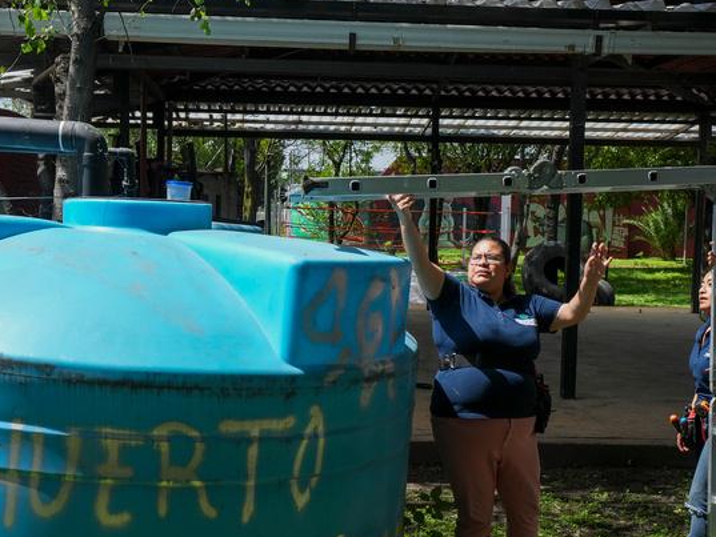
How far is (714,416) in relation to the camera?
5.07m

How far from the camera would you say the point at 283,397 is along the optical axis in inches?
143

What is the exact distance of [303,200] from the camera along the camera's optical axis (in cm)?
457

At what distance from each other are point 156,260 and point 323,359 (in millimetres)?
731

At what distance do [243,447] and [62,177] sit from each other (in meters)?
3.43

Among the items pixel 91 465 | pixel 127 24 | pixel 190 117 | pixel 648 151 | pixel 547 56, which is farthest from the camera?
pixel 648 151

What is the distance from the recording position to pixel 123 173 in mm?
5895

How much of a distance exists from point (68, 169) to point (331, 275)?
324 centimetres

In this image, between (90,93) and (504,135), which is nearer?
(90,93)

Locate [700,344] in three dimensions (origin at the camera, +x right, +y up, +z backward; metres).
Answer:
(1.59, -0.36, -5.50)

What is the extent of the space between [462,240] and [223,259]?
2325cm

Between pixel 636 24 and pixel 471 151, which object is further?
pixel 471 151

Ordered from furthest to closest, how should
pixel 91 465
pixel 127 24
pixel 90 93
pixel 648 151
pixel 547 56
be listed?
1. pixel 648 151
2. pixel 547 56
3. pixel 127 24
4. pixel 90 93
5. pixel 91 465

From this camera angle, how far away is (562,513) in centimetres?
702

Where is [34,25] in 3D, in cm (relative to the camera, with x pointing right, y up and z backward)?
(-212, 159, -752)

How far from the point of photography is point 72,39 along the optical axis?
21.4 feet

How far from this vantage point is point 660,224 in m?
39.1

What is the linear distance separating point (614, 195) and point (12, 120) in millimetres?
29824

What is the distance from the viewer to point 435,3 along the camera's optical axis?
859 cm

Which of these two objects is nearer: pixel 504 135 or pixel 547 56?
pixel 547 56

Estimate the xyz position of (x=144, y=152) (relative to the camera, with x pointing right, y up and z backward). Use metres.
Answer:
(-2.22, 1.21, -11.99)

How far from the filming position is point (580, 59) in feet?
31.2

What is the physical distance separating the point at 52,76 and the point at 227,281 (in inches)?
238
